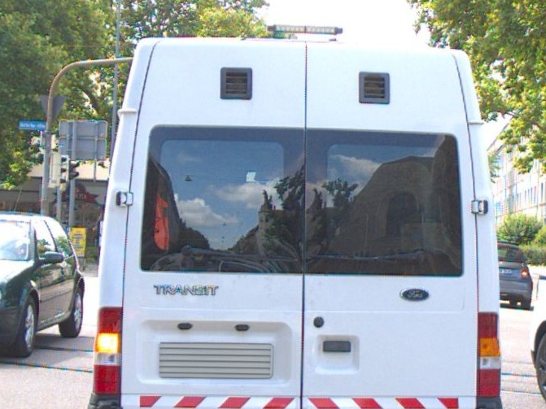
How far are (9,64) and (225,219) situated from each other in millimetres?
42939

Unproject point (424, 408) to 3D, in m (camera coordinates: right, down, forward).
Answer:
(0.69, 0.88, 5.91)

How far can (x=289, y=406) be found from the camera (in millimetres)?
5858

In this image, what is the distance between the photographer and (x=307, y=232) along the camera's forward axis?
8.46 m

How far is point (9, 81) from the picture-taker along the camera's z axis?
2003 inches

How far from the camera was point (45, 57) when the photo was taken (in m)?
49.6

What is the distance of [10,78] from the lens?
167 feet

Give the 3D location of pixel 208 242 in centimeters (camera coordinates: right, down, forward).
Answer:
(-39, 22, 818)

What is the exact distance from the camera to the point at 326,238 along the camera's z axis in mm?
8439

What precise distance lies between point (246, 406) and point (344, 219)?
2.80 meters

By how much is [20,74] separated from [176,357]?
1831 inches

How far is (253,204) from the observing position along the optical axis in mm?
8360

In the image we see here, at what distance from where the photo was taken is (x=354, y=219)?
8.45 meters

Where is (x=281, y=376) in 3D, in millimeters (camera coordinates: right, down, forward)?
(41, 737, 5902)

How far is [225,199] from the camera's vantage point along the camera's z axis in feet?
27.3
